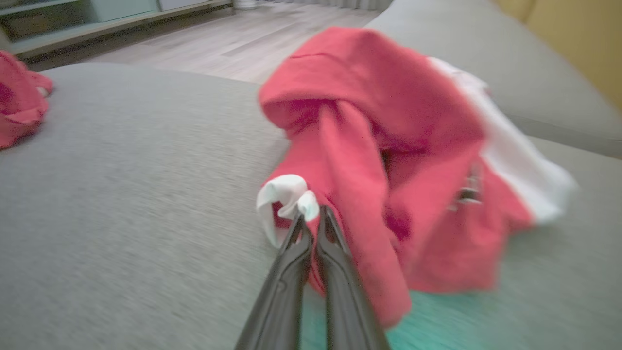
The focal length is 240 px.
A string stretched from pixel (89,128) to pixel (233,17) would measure 280.8 cm.
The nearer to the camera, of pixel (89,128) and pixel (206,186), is pixel (206,186).
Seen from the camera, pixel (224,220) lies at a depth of 13.9 cm.
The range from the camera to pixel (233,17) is 235.5 cm.
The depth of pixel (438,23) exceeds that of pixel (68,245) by 50.1 cm.
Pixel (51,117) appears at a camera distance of 22.7 cm.
